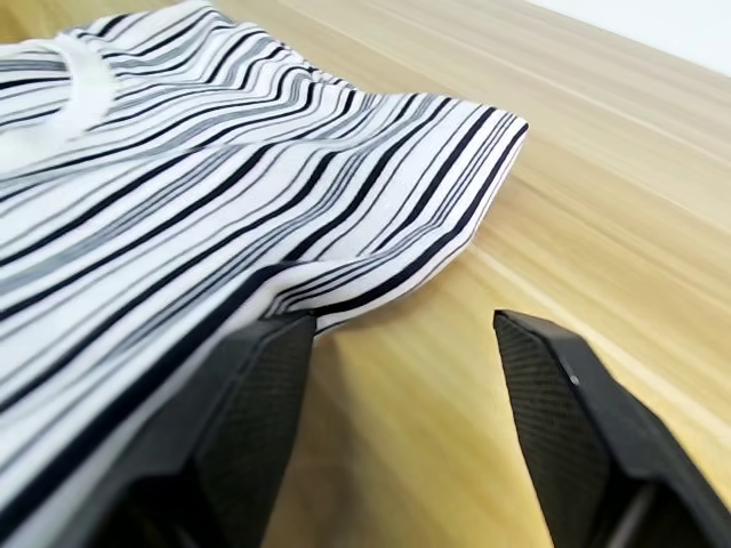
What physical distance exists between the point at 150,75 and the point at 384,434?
0.775 ft

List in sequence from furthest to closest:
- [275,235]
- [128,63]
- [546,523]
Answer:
[128,63] → [275,235] → [546,523]

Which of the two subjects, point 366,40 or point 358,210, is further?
point 366,40

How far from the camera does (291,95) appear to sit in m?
0.19

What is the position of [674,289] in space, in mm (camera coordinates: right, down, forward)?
(122, -2, 140)

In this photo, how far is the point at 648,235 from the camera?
15.7 cm

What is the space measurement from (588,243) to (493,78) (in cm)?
16.0

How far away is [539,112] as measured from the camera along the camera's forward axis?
8.49 inches

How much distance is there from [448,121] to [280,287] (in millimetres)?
121

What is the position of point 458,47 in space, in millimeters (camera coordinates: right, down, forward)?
(66, -191, 269)

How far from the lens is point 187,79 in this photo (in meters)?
0.20

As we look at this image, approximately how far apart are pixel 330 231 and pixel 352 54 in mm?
193

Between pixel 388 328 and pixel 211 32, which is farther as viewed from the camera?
pixel 211 32

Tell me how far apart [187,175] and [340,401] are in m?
0.10

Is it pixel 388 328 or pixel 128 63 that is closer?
pixel 388 328

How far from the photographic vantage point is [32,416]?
0.10 m

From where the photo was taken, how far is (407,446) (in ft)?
0.33

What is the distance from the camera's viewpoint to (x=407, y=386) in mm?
109

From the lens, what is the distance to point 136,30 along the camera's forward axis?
0.730ft

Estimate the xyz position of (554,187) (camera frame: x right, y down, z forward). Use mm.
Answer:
(88, -52, 168)

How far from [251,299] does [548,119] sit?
0.21 meters

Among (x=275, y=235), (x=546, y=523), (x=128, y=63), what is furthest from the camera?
(x=128, y=63)

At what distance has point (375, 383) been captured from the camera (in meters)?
0.11
